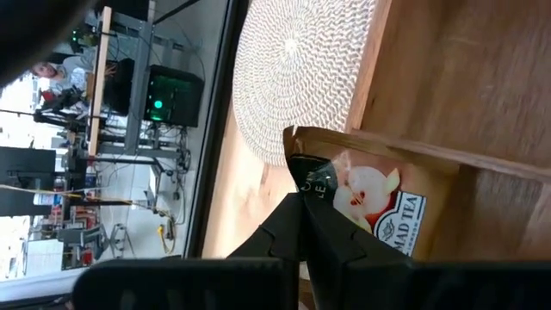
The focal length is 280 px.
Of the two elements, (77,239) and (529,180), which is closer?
(529,180)

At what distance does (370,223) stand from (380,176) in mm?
18

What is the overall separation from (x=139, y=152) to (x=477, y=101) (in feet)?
8.791

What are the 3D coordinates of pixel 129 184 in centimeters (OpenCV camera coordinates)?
(-180.1, 33.2, 338.6)

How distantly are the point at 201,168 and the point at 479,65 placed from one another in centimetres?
28.7

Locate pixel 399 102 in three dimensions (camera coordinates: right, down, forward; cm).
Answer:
(5.8, -2.6, 13.2)

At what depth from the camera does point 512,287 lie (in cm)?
3.6

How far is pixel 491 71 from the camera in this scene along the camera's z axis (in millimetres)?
118

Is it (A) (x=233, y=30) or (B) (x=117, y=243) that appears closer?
(A) (x=233, y=30)

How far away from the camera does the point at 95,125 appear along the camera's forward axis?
85.01 inches

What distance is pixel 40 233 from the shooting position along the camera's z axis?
3.510m

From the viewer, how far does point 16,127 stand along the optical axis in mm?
3021

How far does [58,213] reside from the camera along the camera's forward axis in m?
2.470

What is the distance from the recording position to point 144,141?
2.572m

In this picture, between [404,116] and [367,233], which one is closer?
[367,233]

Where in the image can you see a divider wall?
[482, 161]

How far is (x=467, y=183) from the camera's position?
0.121 m

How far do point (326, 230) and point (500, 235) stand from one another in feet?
0.284
